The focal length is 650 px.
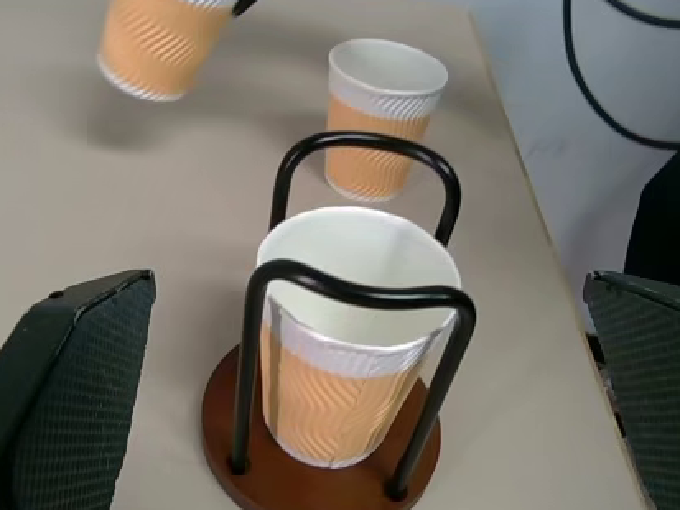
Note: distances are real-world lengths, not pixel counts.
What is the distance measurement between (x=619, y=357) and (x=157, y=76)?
0.316 meters

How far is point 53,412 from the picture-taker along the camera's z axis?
66mm

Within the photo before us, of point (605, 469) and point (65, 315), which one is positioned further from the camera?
point (605, 469)

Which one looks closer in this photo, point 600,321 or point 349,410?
point 600,321

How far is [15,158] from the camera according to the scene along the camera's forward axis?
15.33 inches

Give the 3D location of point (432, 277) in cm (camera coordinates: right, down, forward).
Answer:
(3.3, 0.8, 24.1)

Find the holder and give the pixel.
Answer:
(325,468)

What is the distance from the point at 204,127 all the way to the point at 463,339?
29.0cm

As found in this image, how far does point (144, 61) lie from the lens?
0.348m

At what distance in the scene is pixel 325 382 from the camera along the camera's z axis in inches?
8.62

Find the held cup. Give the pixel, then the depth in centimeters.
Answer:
(163, 9), 32.7 centimeters

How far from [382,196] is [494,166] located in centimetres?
9.7

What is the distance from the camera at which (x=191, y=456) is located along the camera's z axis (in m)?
0.271

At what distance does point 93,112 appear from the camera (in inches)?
17.10

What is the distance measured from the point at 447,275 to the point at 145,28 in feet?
0.705

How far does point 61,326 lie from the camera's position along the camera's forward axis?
2.80 inches

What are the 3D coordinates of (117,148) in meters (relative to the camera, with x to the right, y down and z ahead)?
(-0.143, -0.069, 0.410)

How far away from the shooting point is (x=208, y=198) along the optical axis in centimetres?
38.8

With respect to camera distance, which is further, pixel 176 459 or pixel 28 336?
pixel 176 459
